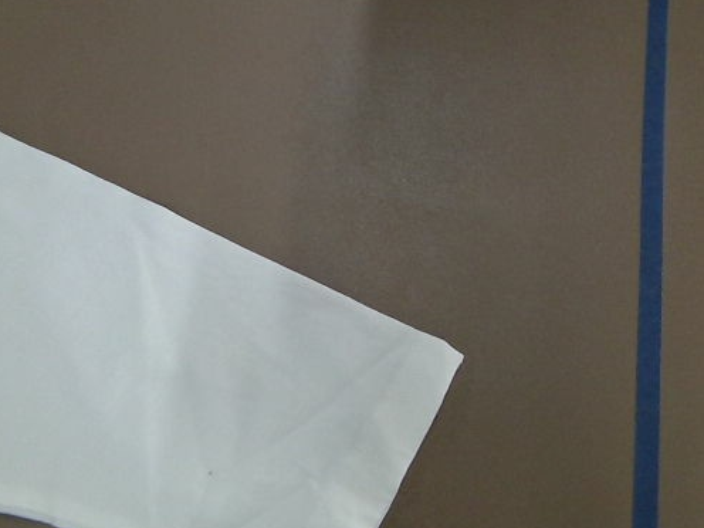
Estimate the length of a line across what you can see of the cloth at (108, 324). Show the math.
Real span ~ 14.7 cm
Edge pixels: (23, 515), (161, 207)
Span in pixels = sqrt((161 - 23)**2 + (515 - 207)**2) = 338 px
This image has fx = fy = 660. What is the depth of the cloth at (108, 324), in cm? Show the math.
Distance from the camera = focal length * real span / span in pixels = 660 * 14.7 / 338 = 28.7 cm
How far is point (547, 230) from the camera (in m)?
0.299
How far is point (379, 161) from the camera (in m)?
0.312
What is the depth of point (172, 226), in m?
0.306
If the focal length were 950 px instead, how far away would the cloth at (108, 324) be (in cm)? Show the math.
Distance from the camera = focal length * real span / span in pixels = 950 * 14.7 / 338 = 41.3 cm
